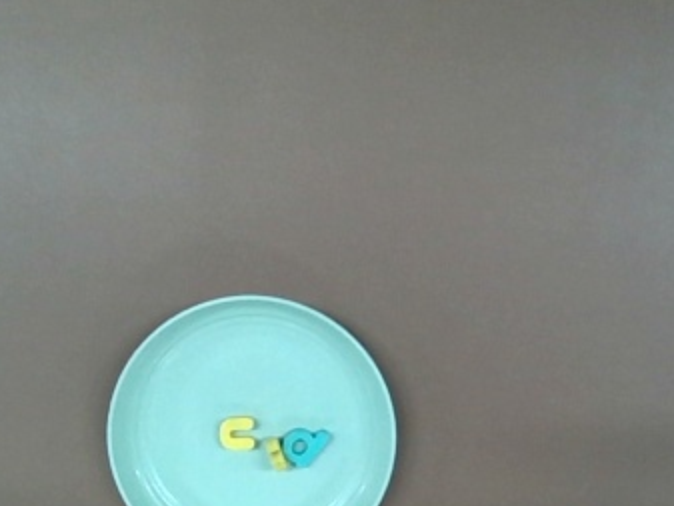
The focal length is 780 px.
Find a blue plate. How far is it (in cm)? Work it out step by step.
Pixel: (259, 357)
Edge pixels: (109, 436), (395, 436)
Span in the image = 395 − 109 = 286 px
Physical span ≈ 19.8 cm
Distance = focal length × physical span / span in the image = 780 × 19.8 / 286 = 54.0 cm
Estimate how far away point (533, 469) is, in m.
0.558
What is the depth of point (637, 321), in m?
0.545
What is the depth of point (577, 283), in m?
0.542
